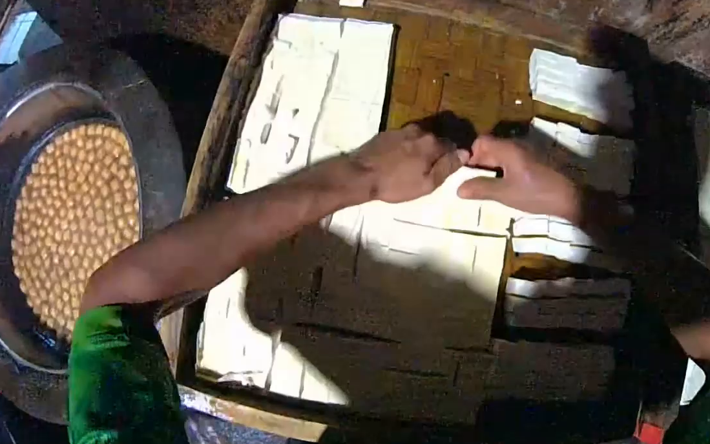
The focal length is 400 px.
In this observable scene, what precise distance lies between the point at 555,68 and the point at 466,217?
0.25 meters

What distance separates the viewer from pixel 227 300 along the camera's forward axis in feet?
1.47

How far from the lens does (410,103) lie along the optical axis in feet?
1.60

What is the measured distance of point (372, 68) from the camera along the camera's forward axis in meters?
0.48

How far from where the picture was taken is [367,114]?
0.47 m

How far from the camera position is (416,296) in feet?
1.45

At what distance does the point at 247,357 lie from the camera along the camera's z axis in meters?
0.44

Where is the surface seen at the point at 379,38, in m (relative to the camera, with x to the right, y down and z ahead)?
(0.028, -0.240, 0.485)

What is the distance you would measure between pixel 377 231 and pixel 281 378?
0.681 feet

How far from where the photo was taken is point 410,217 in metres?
0.46

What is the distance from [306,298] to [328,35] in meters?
0.34

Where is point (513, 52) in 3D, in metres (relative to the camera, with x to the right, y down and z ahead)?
(0.227, -0.242, 0.505)

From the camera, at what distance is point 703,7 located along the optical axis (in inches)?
22.25

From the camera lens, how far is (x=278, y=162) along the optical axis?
0.47 metres

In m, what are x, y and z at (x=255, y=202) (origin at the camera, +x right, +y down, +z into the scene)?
(-0.084, -0.015, 0.331)
